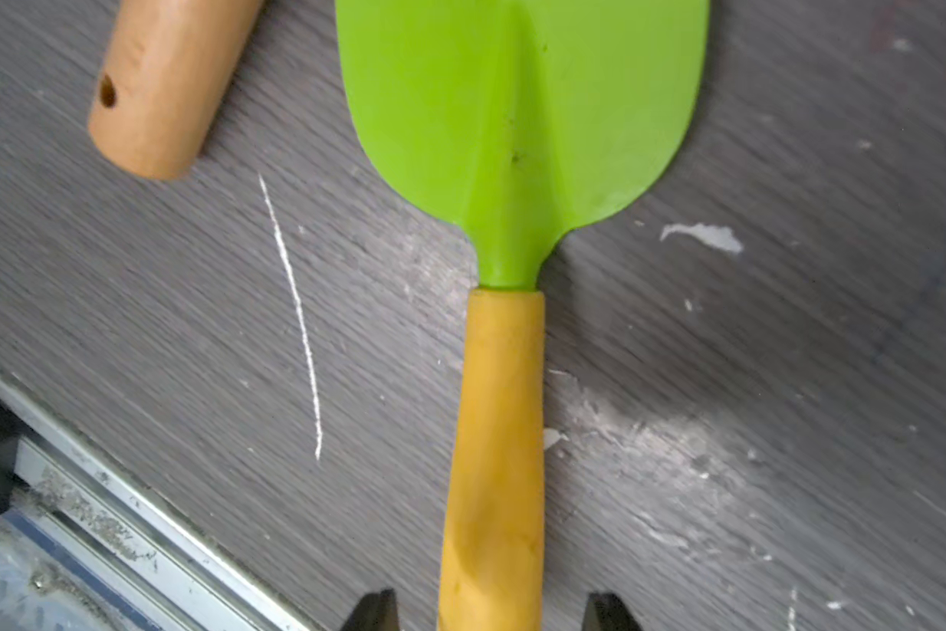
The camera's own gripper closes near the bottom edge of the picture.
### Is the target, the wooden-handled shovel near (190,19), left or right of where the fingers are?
Left.

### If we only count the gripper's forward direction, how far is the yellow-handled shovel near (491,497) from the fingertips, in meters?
0.018 meters.

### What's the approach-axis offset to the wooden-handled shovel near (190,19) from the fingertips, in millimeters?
56 millimeters.

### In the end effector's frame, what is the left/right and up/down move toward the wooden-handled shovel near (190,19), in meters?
Left 0.064 meters; up 0.093 meters.

